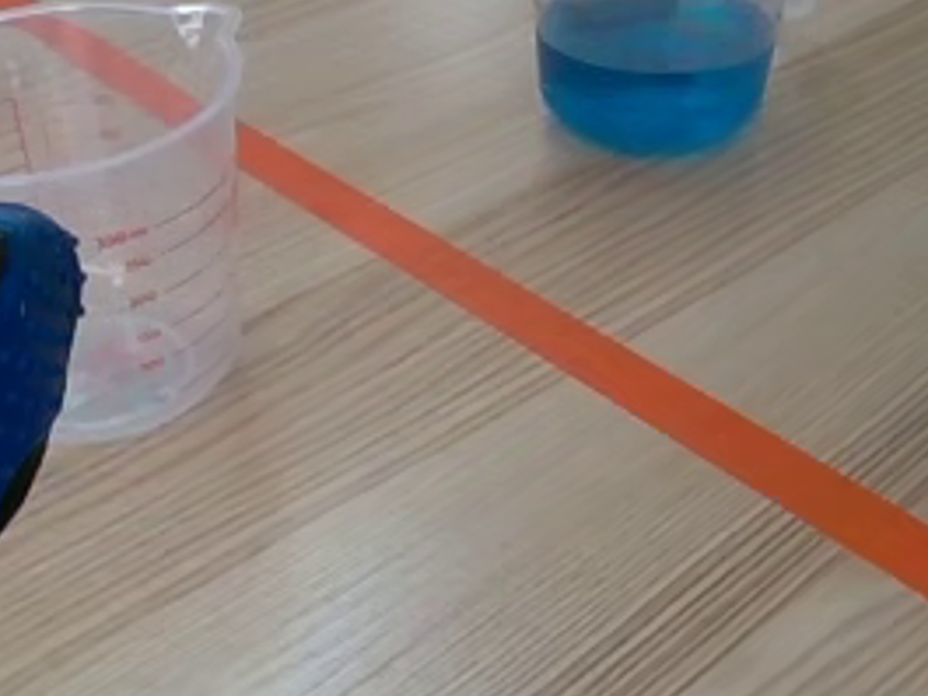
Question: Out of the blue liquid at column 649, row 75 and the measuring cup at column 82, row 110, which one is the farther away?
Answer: blue liquid

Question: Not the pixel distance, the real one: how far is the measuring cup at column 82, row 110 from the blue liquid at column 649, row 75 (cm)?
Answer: 18.2

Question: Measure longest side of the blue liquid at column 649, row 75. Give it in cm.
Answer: 7.4

